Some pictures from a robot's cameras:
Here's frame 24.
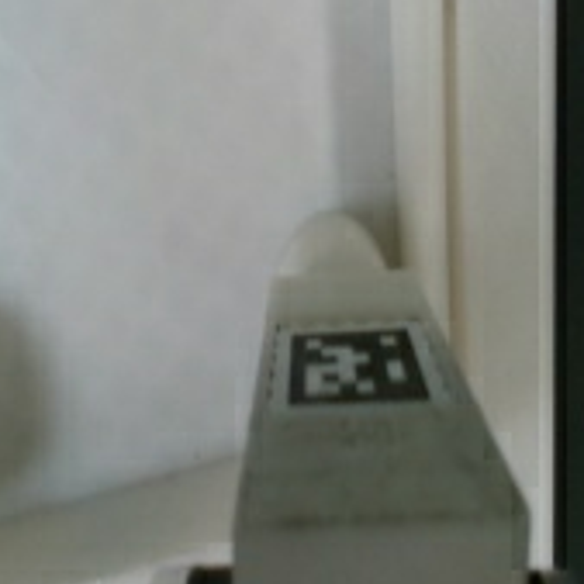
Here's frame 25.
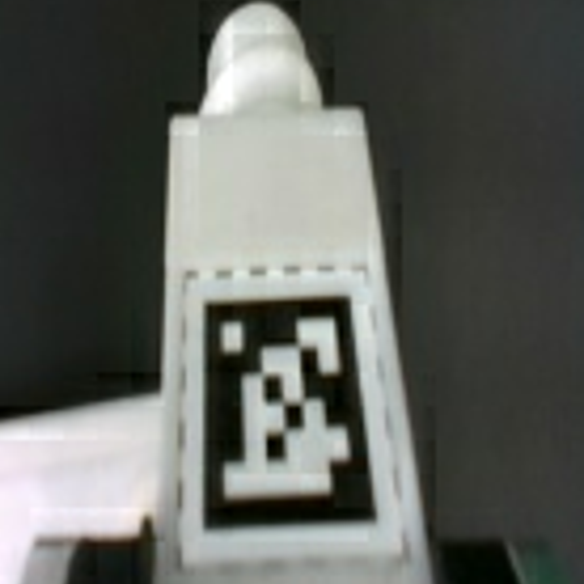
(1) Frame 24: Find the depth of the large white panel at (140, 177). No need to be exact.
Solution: approximately 0.14 m
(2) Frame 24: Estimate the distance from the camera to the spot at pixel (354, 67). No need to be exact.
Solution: approximately 0.13 m
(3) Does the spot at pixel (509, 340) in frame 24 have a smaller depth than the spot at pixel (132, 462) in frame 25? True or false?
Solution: true
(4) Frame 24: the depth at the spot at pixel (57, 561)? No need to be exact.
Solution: approximately 0.14 m
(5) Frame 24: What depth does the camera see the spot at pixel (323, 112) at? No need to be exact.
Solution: approximately 0.14 m
